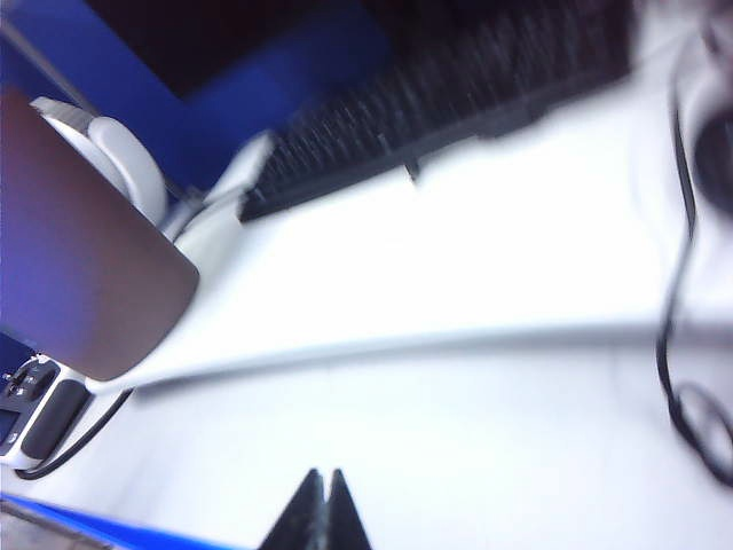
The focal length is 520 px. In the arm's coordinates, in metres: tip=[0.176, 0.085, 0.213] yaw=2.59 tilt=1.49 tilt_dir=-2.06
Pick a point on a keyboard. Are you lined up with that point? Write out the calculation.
Keyboard: at (448, 104)
Where the gripper would land, going straight down: below the picture
Gap right in the picture ≈ 0.012 m
Gap up in the picture ≈ 0.398 m
Picture right, in the arm's axes = (cos(yaw), sin(yaw)) = (cos(2.59), sin(2.59)) = (-0.852, 0.524)
Picture up, in the arm's axes = (-sin(yaw), cos(yaw)) = (-0.524, -0.852)
Move = gap right × picture right + gap up × picture up = 0.012 × (-0.852, 0.524) + 0.398 × (-0.524, -0.852) = (-0.219, -0.333) m
Target = tip + move = (0.176, 0.085) + (-0.219, -0.333) = (-0.043, -0.248) m
Distance to move = √((-0.219)² + (-0.333)²) = 0.399 m
Lined up (within 0.02 m)? 0.399 ≥ 0.02, so no
